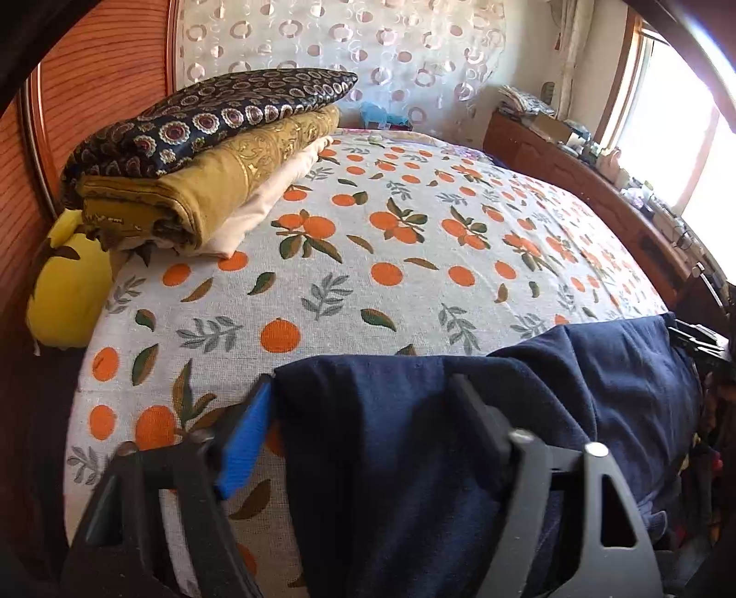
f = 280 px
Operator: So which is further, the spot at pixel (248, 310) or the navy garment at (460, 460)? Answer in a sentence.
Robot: Ranking the spot at pixel (248, 310) and the navy garment at (460, 460) by depth, the farther comes out as the spot at pixel (248, 310).
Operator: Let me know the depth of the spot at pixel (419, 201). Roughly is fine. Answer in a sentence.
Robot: From the lens, the spot at pixel (419, 201) is about 24 centimetres away.
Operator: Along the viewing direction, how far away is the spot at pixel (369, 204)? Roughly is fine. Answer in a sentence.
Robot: Measured from the camera, the spot at pixel (369, 204) is 22 centimetres away.
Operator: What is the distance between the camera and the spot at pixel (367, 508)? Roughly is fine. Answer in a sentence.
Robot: The depth of the spot at pixel (367, 508) is 8 centimetres.
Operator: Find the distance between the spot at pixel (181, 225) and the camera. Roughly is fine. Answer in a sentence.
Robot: The range from the camera to the spot at pixel (181, 225) is 11 centimetres.
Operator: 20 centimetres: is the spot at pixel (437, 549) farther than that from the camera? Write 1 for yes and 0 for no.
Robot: 0
